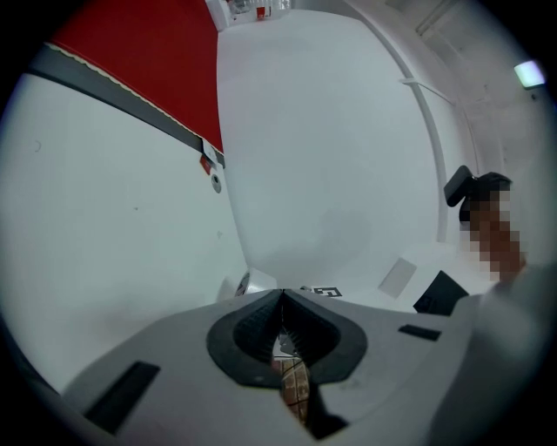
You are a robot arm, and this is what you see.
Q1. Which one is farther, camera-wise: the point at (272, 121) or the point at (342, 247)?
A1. The point at (342, 247).

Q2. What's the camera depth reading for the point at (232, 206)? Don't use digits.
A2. Fifty centimetres.

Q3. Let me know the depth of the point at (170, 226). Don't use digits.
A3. Eighteen centimetres.

